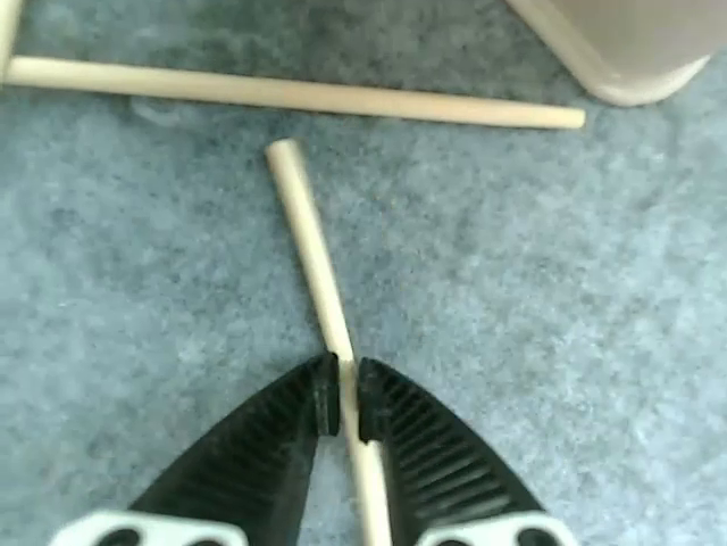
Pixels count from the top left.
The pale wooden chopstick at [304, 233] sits 5 inches from the camera.
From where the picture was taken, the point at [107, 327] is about 5 inches away.
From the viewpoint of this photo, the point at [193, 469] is 3 inches away.
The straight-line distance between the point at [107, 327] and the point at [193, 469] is 2 inches.
